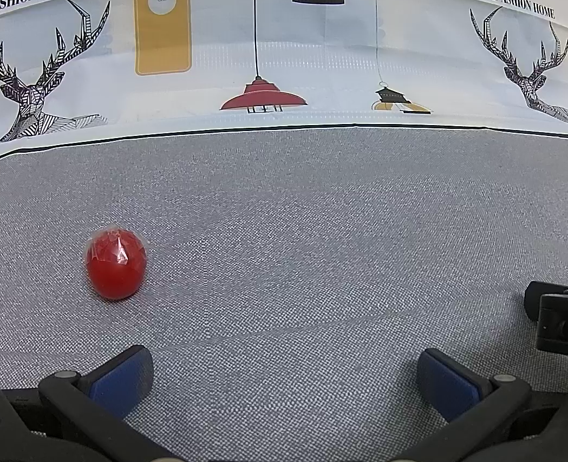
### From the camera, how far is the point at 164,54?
I'd say 38.3 centimeters.

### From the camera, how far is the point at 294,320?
I'd say 16.6 centimeters.

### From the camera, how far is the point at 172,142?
I'd say 30.4 centimeters.

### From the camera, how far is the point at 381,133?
I'd say 32.8 centimeters.

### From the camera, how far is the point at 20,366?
I'd say 13.7 centimeters.

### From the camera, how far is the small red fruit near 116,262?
I'd say 17.0 centimeters.

